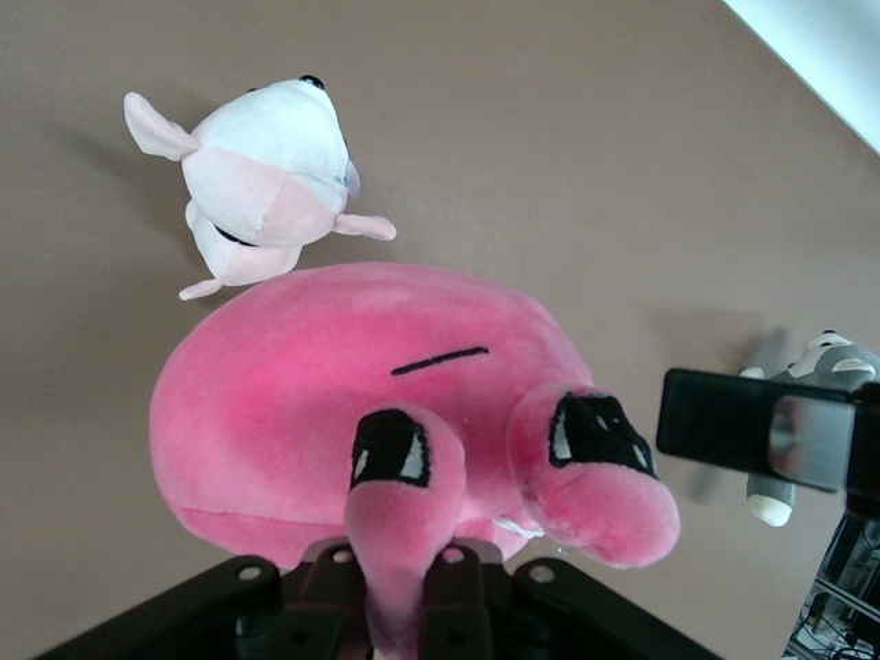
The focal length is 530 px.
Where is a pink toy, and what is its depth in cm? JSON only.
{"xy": [399, 409], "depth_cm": 14.8}
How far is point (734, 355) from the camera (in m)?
0.742
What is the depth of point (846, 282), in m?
0.812
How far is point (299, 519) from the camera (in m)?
0.162
